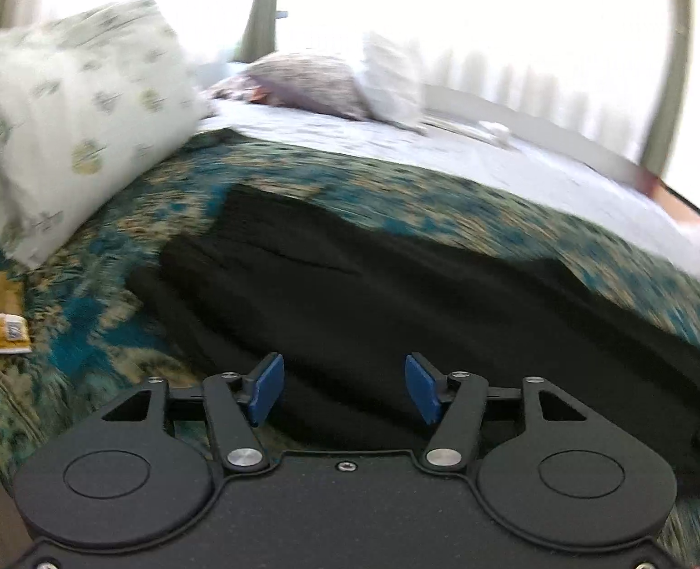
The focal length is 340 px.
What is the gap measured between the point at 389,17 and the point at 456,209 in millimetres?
1403

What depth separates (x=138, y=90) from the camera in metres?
0.34

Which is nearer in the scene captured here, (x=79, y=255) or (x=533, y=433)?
(x=533, y=433)

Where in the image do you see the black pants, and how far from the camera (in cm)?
[394, 308], 24.4 cm

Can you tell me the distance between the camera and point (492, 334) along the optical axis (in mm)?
242

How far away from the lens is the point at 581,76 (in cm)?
115.9

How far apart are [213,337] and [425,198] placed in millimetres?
367

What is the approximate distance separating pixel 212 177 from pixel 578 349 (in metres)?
0.47

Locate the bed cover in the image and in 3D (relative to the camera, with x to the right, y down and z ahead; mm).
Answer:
(98,317), at (-180, 25, 195)

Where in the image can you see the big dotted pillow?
[66,117]

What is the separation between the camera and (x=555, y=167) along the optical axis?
1.05 meters

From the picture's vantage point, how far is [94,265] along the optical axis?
0.768 feet

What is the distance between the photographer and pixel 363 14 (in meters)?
1.25

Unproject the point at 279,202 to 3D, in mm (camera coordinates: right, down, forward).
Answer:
(-67, -78, 314)

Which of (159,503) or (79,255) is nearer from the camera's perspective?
(159,503)

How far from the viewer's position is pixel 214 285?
0.723ft

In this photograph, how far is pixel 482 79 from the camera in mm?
1318

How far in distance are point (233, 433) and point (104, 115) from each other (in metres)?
0.41

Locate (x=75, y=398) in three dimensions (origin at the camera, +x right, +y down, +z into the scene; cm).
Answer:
(-16.0, 6.8, 14.3)

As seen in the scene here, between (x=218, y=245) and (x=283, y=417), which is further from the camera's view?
(x=218, y=245)

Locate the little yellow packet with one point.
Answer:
(5, 336)
